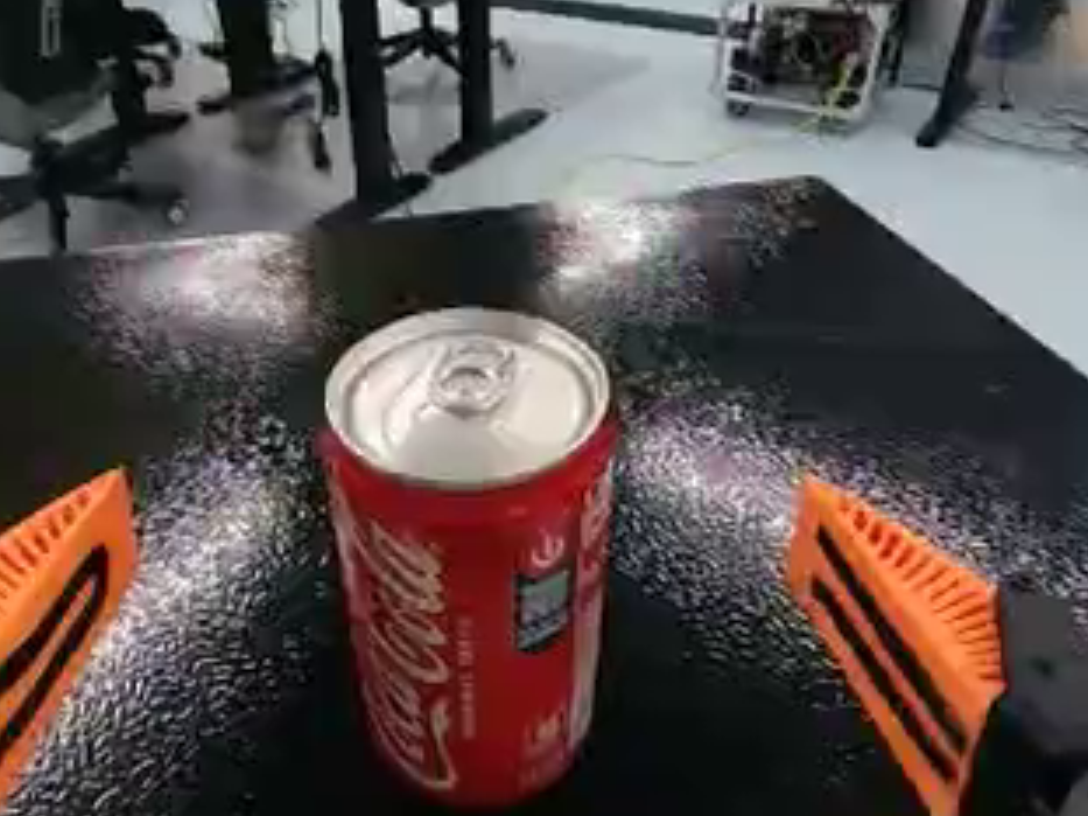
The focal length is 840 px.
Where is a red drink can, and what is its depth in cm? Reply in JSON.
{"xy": [467, 586], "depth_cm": 15.2}
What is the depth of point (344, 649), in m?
0.237
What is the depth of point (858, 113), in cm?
265.7
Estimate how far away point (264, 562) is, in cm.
26.4
